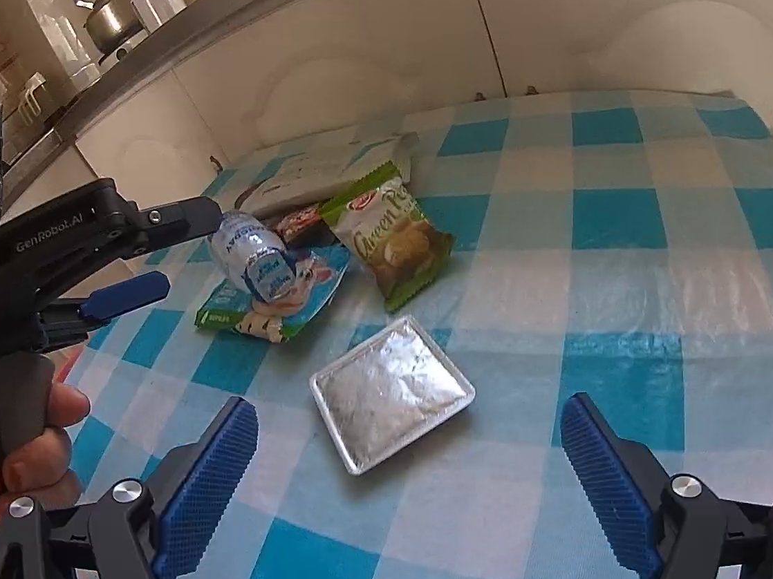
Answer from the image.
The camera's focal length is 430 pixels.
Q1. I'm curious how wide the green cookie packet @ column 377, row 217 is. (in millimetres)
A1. It's about 44 millimetres across.

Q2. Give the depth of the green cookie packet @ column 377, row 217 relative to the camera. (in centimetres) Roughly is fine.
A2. 24 centimetres or so.

